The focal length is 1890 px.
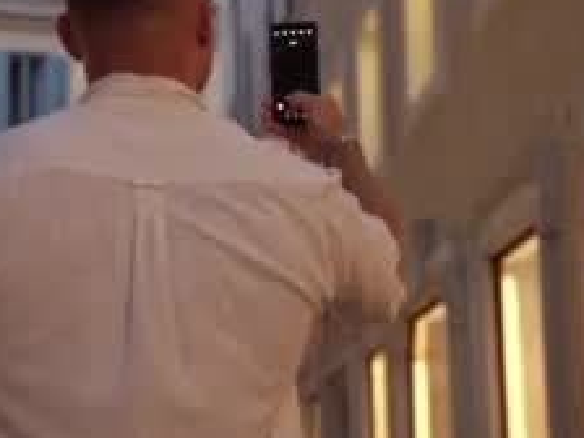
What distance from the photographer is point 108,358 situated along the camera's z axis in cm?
195

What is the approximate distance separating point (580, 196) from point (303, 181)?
6523 mm

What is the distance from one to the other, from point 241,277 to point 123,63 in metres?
0.30

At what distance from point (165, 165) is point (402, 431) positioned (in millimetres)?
11215

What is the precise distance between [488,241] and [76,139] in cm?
857

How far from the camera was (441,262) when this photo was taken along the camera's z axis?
11.8 meters

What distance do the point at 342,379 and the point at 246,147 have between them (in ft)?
48.7

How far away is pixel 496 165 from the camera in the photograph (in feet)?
34.2

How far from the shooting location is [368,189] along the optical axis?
2.30 metres

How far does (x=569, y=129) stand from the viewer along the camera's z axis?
8693 millimetres

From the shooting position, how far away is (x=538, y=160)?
9.15 meters

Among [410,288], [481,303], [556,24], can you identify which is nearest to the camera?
[556,24]

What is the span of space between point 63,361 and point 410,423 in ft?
36.5

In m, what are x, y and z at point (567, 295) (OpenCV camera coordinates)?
(1.24, 0.35, 8.65)

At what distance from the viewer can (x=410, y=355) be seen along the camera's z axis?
13.2 metres

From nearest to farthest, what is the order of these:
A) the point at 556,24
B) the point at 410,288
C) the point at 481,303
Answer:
the point at 556,24 < the point at 481,303 < the point at 410,288

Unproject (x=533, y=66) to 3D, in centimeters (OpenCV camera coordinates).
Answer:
(119, -76, 940)

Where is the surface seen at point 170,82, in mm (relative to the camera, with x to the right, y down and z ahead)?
(-137, -155, 2129)

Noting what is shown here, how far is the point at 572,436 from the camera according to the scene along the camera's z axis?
843cm

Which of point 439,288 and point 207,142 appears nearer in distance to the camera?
point 207,142

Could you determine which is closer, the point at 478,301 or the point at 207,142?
the point at 207,142

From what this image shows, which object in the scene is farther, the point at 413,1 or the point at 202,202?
the point at 413,1

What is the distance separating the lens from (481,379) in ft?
34.5
